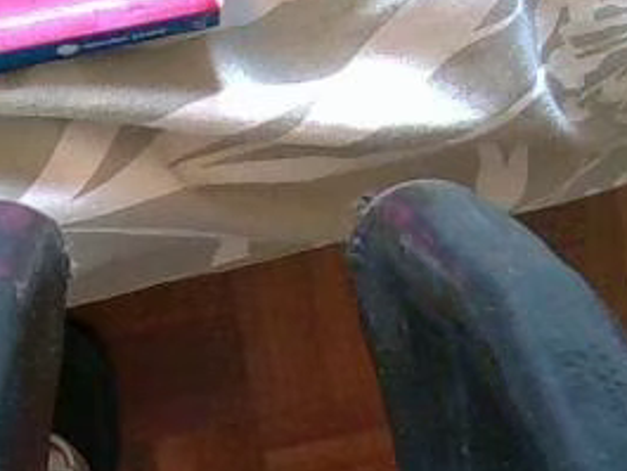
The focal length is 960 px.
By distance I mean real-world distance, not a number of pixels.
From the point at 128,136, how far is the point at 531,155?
114 mm

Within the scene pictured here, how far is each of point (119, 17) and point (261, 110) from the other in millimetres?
49

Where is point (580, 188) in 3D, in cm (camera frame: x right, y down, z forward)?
(7.8, -1.4, 29.3)

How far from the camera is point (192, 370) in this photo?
70.6cm

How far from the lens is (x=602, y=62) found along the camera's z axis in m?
0.259

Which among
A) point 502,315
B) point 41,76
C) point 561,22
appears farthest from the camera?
point 561,22

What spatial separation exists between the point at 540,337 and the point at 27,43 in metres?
0.155

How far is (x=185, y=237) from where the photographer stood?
258 millimetres

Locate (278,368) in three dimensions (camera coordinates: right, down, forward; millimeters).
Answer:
(-28, 99, 715)

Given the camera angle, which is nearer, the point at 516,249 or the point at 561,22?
the point at 516,249

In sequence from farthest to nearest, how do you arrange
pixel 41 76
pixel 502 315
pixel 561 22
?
pixel 561 22
pixel 41 76
pixel 502 315

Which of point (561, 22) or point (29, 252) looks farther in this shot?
point (561, 22)

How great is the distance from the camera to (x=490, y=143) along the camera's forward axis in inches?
10.47

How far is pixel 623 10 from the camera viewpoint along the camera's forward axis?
25.2 cm

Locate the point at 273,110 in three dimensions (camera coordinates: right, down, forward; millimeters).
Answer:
(-10, -30, 236)

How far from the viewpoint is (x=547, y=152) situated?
0.906ft

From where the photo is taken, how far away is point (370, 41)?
0.233 meters

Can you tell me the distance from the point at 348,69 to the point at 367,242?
0.143 meters

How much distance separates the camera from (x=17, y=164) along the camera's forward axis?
222 millimetres

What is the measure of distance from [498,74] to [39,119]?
0.377 ft

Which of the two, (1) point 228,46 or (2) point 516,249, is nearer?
(2) point 516,249

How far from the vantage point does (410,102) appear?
245 millimetres

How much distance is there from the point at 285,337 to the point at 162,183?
0.482m
